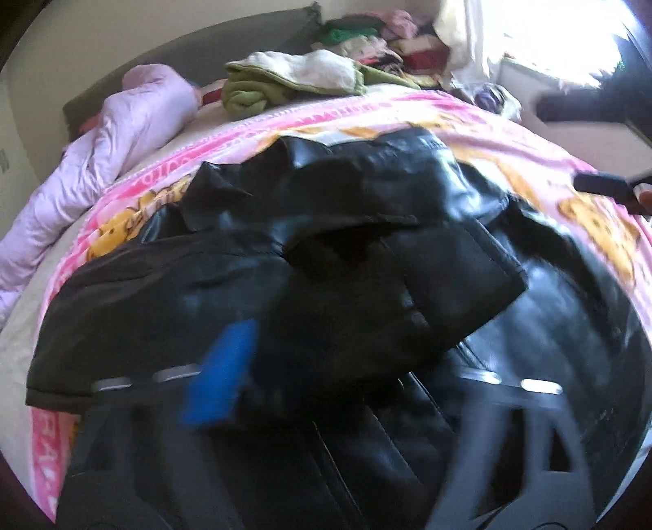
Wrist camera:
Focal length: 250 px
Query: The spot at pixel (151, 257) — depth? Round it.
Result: The depth is 17 cm.
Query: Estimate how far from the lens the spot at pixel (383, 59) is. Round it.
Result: It's roughly 118 cm from the lens.
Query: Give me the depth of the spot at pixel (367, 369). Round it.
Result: Approximately 9 cm.
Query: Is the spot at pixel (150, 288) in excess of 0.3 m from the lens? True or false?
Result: False
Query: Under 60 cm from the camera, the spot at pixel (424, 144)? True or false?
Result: True
